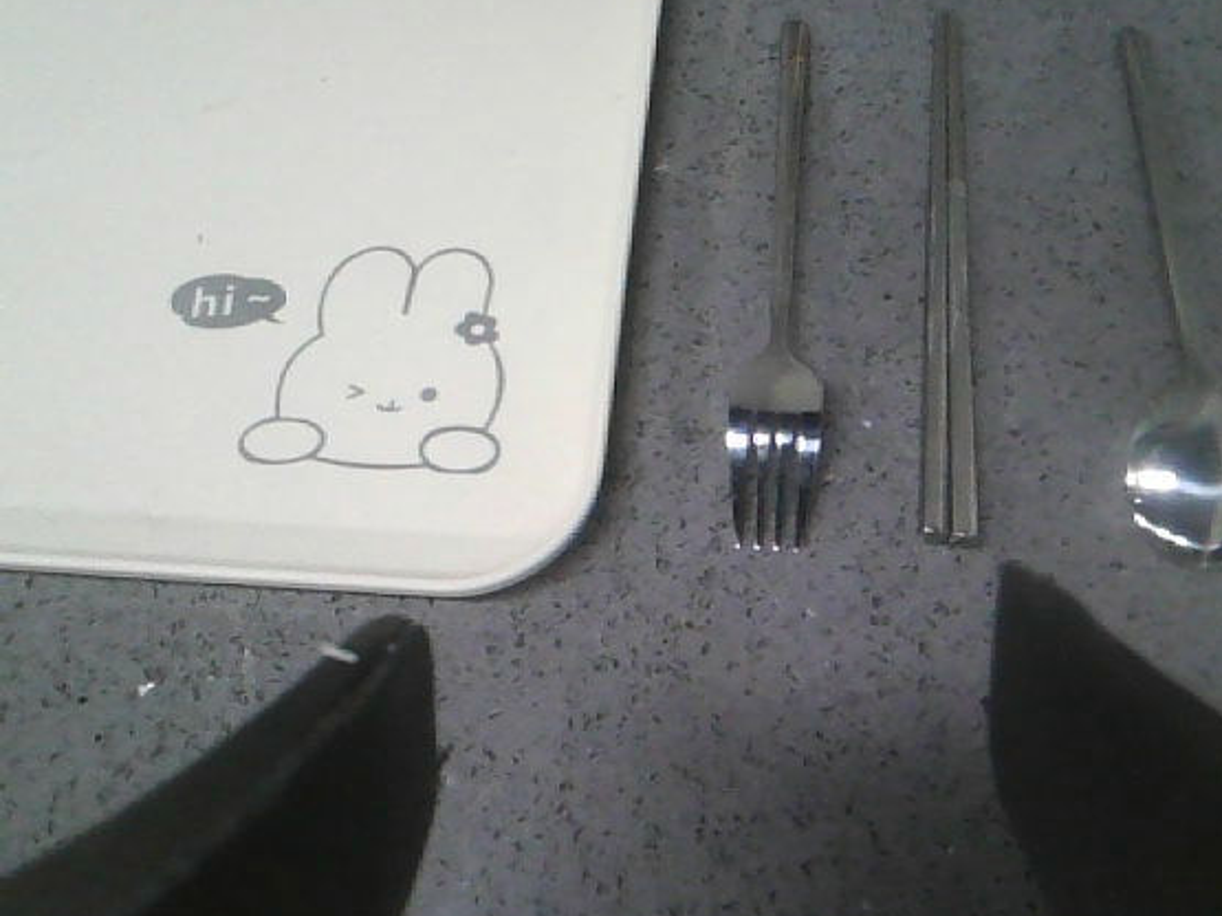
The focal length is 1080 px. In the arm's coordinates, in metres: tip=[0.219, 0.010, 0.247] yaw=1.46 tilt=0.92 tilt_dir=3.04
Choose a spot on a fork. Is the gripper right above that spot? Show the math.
Fork: at (776, 393)
Going straight down, the gripper lands at: (738, 880)
Gap right in the image ≈ 0.014 m
Gap up in the image ≈ 0.115 m
Image right, in the arm's axes = (cos(yaw), sin(yaw)) = (cos(1.46), sin(1.46)) = (0.111, 0.994)
Image up, in the arm's axes = (-sin(yaw), cos(yaw)) = (-0.994, 0.111)
Move = gap right × image right + gap up × image up = 0.014 × (0.111, 0.994) + 0.115 × (-0.994, 0.111) = (-0.113, 0.027) m
Target = tip + move = (0.219, 0.010) + (-0.113, 0.027) = (0.106, 0.037) m
Distance to move = √((-0.113)² + 0.027²) = 0.116 m
Lined up (within 0.02 m)? 0.116 ≥ 0.02, so no
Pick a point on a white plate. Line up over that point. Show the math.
White plate: at (320, 128)
Going straight down, the gripper lands at: (738, 880)
Gap right in the image ≈ -0.122 m
Gap up in the image ≈ 0.215 m
Image right, in the arm's axes = (cos(yaw), sin(yaw)) = (cos(1.46), sin(1.46)) = (0.111, 0.994)
Image up, in the arm's axes = (-sin(yaw), cos(yaw)) = (-0.994, 0.111)
Move = gap right × image right + gap up × image up = -0.122 × (0.111, 0.994) + 0.215 × (-0.994, 0.111) = (-0.227, -0.097) m
Target = tip + move = (0.219, 0.010) + (-0.227, -0.097) = (-0.008, -0.087) m
Distance to move = √((-0.227)² + (-0.097)²) = 0.247 m
Already lined up (within 0.02 m)? 0.247 ≥ 0.02, so no
